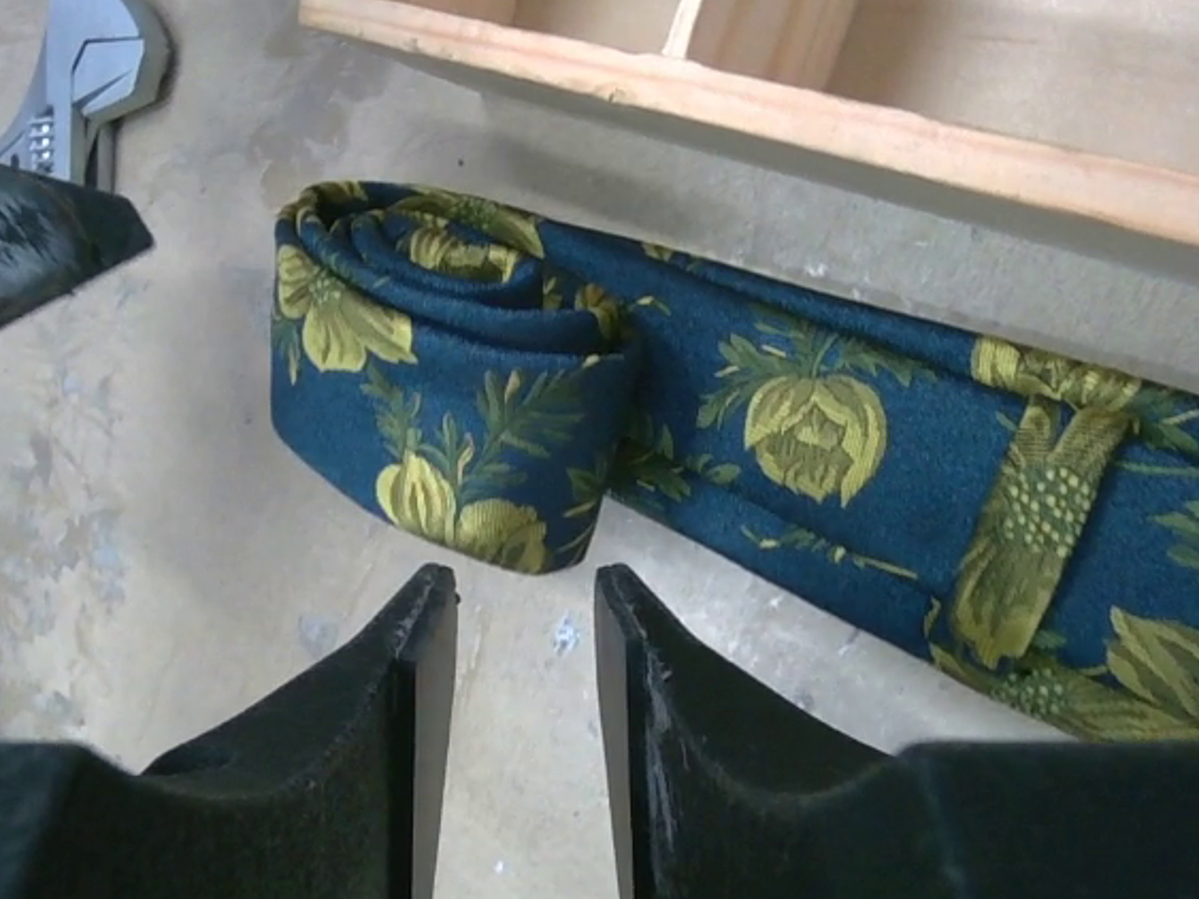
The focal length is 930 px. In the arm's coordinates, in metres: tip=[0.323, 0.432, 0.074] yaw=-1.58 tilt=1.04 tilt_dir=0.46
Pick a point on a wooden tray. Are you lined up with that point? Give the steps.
Wooden tray: pixel (1170, 99)
Where the gripper would land if lowered straight down: (677, 557)
Gap right in the picture ≈ 0.084 m
Gap up in the picture ≈ 0.073 m
Picture right, in the arm's axes = (cos(yaw), sin(yaw)) = (cos(-1.58), sin(-1.58)) = (-0.009, -1.000)
Picture up, in the arm's axes = (-sin(yaw), cos(yaw)) = (1.000, -0.009)
Move = gap right × picture right + gap up × picture up = 0.084 × (-0.009, -1.000) + 0.073 × (1.000, -0.009) = (0.072, -0.085) m
New position = tip + move = (0.323, 0.432) + (0.072, -0.085) = (0.395, 0.347) m
Distance to move = √(0.072² + (-0.085)²) = 0.111 m
Lined up (within 0.02 m)? 0.111 ≥ 0.02, so no
